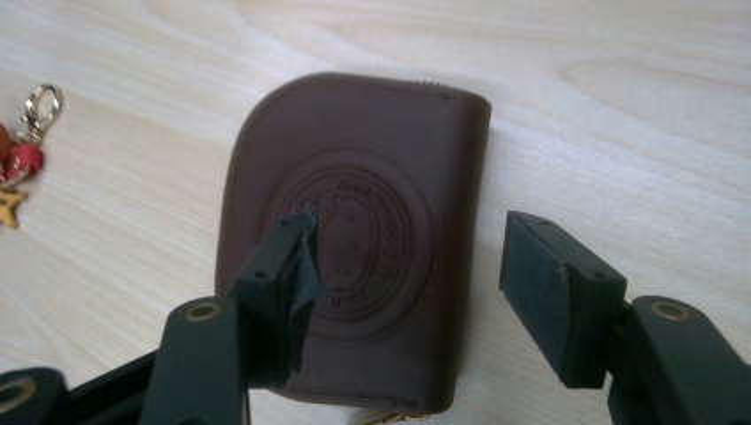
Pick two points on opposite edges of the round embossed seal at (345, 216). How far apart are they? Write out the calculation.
Actual span ≈ 6.2 cm
Edges: (318, 155), (394, 328)
Span in pixels = √((394 − 318)² + (328 − 155)²) = 189 px
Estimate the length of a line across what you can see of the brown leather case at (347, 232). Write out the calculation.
Actual span ≈ 10.9 cm
Edges: (326, 403), (366, 78)
Span in pixels = √((366 − 326)² + (403 − 78)²) = 327 px
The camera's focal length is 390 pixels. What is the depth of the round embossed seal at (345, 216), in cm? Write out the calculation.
Distance = focal length × actual span ÷ span in pixels = 390 × 6.2 ÷ 189 = 12.8 cm
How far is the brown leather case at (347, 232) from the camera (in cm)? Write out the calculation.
Distance = focal length × actual span ÷ span in pixels = 390 × 10.9 ÷ 327 = 13.0 cm
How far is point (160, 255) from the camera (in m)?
0.181
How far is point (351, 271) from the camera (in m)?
0.123
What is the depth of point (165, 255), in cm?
18.0
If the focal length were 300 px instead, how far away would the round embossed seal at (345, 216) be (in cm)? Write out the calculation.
Distance = focal length × actual span ÷ span in pixels = 300 × 6.2 ÷ 189 = 9.8 cm
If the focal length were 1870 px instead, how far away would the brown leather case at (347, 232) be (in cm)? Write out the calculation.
Distance = focal length × actual span ÷ span in pixels = 1870 × 10.9 ÷ 327 = 62.3 cm
